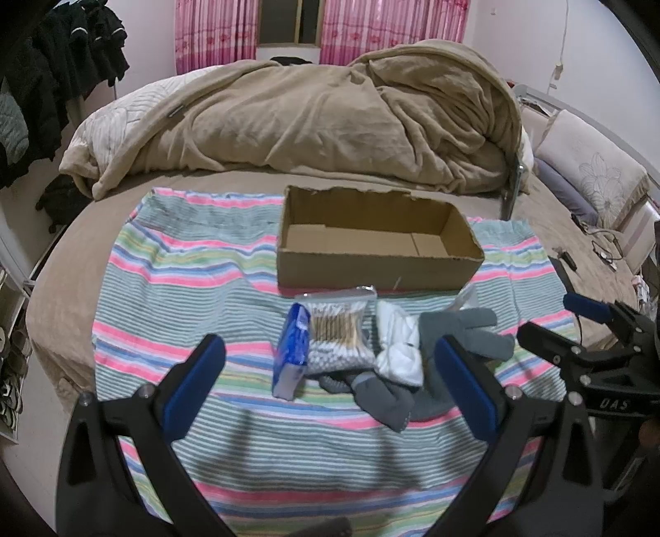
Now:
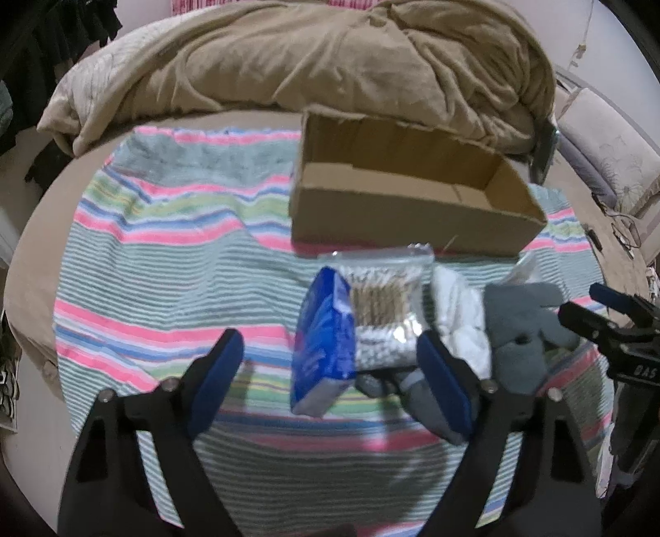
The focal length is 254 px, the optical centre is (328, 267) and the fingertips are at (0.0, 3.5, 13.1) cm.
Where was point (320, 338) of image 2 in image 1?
[287, 345]
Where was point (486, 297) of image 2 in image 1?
[420, 322]
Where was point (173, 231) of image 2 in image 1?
[191, 276]
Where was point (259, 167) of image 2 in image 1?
[254, 227]
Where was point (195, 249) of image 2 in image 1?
[208, 290]
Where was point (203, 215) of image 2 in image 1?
[214, 266]
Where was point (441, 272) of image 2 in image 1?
[382, 305]
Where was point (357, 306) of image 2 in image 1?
[317, 329]
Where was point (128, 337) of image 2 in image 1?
[157, 352]
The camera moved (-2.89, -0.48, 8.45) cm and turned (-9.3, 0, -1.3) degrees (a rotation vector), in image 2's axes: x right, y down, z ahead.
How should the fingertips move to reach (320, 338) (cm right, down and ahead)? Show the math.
In image 1: (287, 345)
Lens distortion: too large to triangulate
Estimated depth ≈ 11.2 cm
Right of the camera = (x - centre x) · depth / focal length = (320 - 328) · 11.2 / 254 = -0.4 cm
Down from the camera = (y - centre y) · depth / focal length = (338 - 267) · 11.2 / 254 = 3.1 cm
From the fingertips = (right, down, depth) - fingertips = (-0.4, 3.1, 11.2) - (0.0, 3.5, 13.1) = (-0.4, -0.4, -1.9) cm
Between the fingers? yes
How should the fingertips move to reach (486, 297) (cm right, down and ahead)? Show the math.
In image 1: (420, 322)
Lens distortion: too large to triangulate
Estimated depth ≈ 17.2 cm
Right of the camera ≈ 12.5 cm
Down from the camera ≈ 2.4 cm
From the fingertips = (right, down, depth) - fingertips = (12.5, 2.4, 17.2) - (0.0, 3.5, 13.1) = (12.5, -1.1, 4.1) cm
Between the fingers? no
